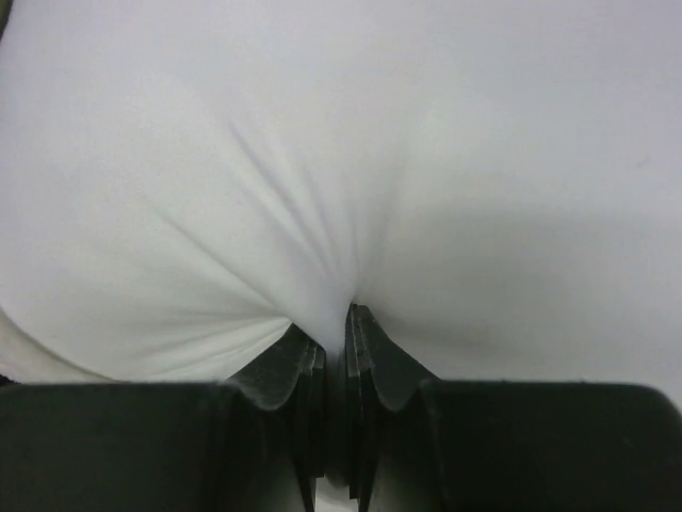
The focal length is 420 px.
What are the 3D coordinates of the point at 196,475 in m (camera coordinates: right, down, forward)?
(-0.010, 0.015, 0.029)

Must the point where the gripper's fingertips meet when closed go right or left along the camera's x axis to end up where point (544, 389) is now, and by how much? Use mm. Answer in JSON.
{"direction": "right", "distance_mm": 19}

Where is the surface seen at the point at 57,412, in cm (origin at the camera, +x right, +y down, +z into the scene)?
(-2.1, 1.2, 3.2)

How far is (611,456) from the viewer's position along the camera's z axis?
0.030m

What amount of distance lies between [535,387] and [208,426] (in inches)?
1.01

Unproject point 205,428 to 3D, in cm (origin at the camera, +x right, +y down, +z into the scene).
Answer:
(-1.0, 1.3, 3.1)

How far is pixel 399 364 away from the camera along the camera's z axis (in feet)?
0.291

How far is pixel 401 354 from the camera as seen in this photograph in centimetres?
9.6

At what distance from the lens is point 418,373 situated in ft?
0.276

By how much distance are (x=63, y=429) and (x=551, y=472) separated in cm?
3.6

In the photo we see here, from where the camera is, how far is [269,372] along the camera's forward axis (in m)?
0.083

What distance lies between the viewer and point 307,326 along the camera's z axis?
0.114 metres

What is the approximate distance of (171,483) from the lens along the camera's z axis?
0.029 m

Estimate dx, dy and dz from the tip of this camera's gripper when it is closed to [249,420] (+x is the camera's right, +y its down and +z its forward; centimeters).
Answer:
(-0.4, -0.6, -11.8)

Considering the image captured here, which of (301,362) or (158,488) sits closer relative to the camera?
(158,488)

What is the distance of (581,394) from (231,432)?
0.028 meters

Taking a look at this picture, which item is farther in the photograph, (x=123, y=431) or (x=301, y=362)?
(x=301, y=362)

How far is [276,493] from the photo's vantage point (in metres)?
0.043

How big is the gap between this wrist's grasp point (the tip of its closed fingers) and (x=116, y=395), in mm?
118

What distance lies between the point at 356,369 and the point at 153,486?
6.4 centimetres

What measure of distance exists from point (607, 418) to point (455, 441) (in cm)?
1.2

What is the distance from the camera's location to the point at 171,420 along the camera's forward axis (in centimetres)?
3.1
